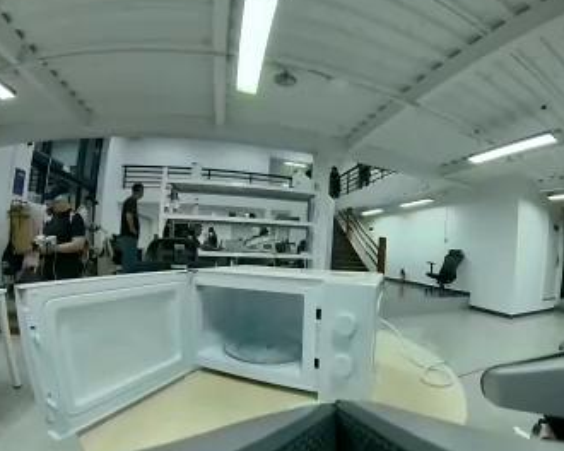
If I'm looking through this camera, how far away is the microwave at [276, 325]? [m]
0.787 m

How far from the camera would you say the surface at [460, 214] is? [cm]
461.4 cm

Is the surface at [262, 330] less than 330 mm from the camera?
no

